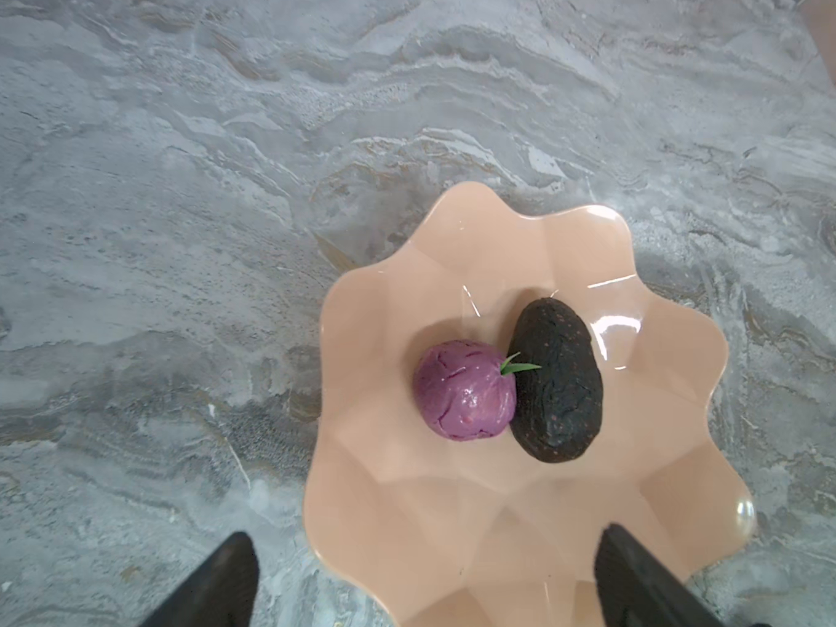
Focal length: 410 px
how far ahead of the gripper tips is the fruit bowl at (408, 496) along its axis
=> About 0.098 metres
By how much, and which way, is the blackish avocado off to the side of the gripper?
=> Right 0.075 metres
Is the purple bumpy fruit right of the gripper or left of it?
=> Right
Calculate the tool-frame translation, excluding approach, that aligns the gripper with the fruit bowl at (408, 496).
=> Left 0.007 metres; down 0.095 metres
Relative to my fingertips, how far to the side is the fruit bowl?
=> Left 0.007 metres
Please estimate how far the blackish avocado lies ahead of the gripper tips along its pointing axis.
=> About 0.127 metres
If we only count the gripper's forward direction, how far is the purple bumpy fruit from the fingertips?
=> About 0.113 metres
